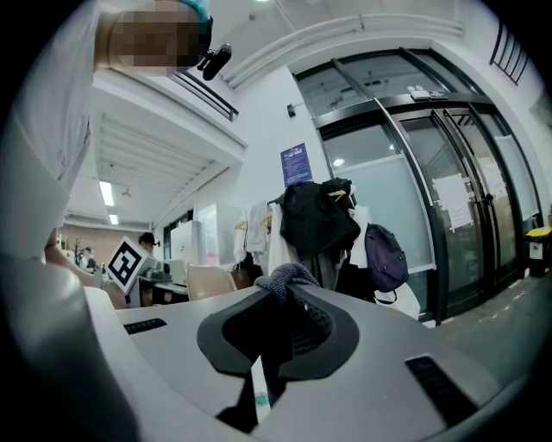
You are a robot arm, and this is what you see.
point [375, 215] distance from lens	45.7 in
shallower of point [247, 226] and point [166, 229]	Point [247, 226]
sensor-to-point [323, 206] distance	29.4 in
depth order point [351, 218] vs point [251, 159] - farther	Point [251, 159]
measured distance point [323, 206] to point [251, 159]	52.4 in
point [375, 142]–point [375, 215] distance	37.2 in
